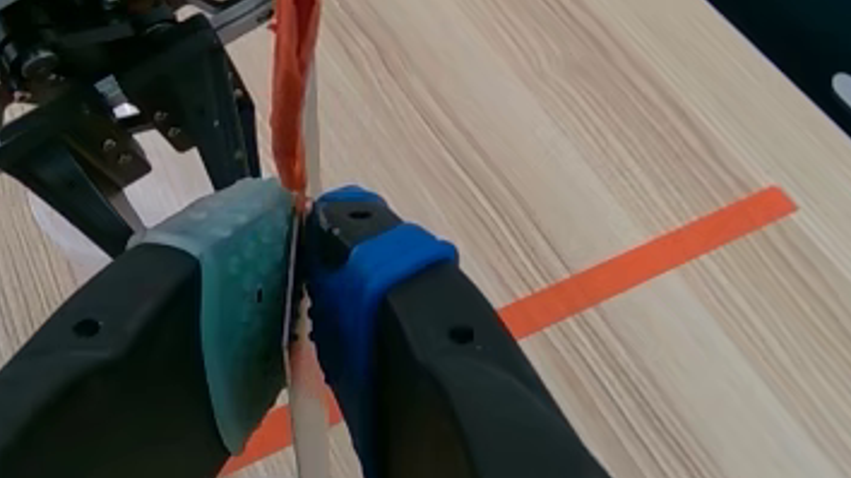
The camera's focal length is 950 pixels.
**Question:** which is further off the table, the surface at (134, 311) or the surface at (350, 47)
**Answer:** The surface at (134, 311)

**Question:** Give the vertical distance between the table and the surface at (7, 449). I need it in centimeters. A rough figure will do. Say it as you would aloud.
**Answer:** Thirty-five centimetres

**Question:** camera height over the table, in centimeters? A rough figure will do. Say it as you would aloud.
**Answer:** Forty-two centimetres

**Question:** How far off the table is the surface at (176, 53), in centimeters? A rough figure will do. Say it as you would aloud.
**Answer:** Twenty-one centimetres

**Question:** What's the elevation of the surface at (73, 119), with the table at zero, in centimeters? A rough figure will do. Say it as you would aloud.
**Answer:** Twenty centimetres

